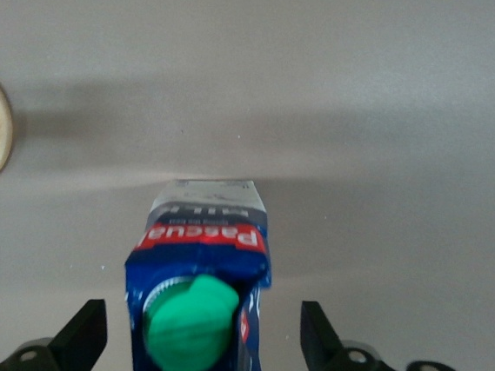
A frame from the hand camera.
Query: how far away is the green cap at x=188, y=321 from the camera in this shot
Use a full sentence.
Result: Along the camera's viewing axis, the green cap at x=188, y=321 is 115 millimetres out.
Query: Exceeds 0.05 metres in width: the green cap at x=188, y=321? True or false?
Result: False
